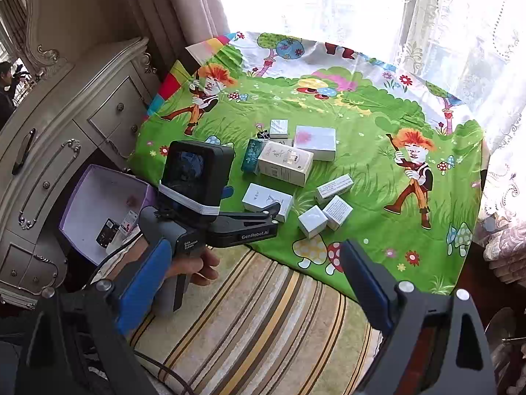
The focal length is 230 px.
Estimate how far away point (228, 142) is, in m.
0.534
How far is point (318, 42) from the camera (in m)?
0.634
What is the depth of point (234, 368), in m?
0.210
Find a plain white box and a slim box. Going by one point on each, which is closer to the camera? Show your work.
Plain white box: at (312, 221), depth ≈ 36.0 cm
Slim box: at (280, 161), depth ≈ 42.4 cm
Compare the depths: 36.0 < 42.4
Closer to the camera: plain white box
